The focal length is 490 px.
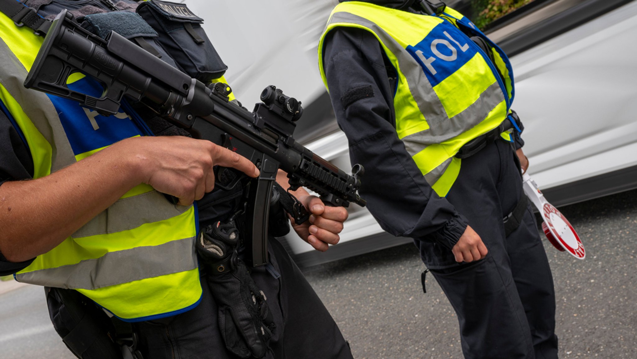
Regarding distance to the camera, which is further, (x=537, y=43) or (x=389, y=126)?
(x=537, y=43)

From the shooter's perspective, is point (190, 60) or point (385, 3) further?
point (385, 3)

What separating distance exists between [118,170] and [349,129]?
3.02 feet

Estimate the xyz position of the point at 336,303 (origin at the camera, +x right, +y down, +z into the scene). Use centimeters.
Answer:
(13, 90, 354)

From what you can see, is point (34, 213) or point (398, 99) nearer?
point (34, 213)

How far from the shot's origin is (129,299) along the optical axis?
3.45ft

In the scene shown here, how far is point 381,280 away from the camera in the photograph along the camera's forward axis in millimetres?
3537

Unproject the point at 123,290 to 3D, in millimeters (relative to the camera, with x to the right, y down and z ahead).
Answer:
(-416, 237, 1035)

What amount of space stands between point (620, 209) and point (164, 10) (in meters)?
3.02

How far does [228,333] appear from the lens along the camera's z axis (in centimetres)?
111

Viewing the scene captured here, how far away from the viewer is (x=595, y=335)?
2.32 meters

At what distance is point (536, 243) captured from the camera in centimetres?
194

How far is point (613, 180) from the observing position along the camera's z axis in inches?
107

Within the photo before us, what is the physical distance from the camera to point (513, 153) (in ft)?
6.40

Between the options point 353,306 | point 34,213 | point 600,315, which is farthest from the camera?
point 353,306

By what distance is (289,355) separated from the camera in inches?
53.3

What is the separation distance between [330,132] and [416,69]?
60.3 inches

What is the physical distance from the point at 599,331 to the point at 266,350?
190cm

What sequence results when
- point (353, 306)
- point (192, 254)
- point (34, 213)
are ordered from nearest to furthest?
point (34, 213) → point (192, 254) → point (353, 306)

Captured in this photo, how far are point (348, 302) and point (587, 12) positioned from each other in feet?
7.63

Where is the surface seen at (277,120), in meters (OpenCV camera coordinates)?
(-0.12, -0.17, 1.38)

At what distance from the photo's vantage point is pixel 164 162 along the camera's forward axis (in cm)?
101

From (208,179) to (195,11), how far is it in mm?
2418
